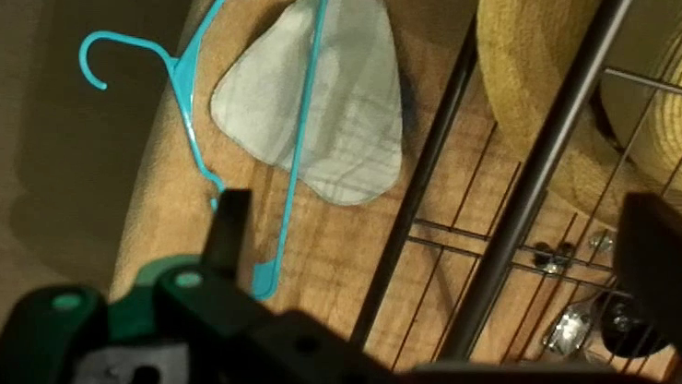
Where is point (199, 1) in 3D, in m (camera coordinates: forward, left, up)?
(0.605, 0.130, 0.175)

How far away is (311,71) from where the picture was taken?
60.3 centimetres

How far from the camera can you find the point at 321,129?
632 mm

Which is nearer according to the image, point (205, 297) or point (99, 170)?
point (205, 297)

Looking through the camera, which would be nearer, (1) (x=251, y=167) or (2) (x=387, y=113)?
(2) (x=387, y=113)

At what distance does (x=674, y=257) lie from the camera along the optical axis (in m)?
0.140

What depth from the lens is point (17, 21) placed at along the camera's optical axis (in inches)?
54.22

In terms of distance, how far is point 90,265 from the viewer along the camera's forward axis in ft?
5.426

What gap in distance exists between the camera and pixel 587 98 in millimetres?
317

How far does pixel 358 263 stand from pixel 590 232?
236 mm

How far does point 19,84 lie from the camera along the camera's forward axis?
4.729 ft

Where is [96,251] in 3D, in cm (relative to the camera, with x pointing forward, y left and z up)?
(163.8, 60.0, -14.5)

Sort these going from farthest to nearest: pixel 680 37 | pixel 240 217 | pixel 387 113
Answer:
pixel 387 113, pixel 680 37, pixel 240 217

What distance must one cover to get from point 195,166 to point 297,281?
170 mm

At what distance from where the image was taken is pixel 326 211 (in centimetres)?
69.9

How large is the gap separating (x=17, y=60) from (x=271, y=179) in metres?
1.010

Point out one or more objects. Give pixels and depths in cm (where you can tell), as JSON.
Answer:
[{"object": "blue hanger", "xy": [183, 76]}, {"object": "rack", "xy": [583, 81], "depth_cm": 31.3}]

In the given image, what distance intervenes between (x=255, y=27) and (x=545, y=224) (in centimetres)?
34.9
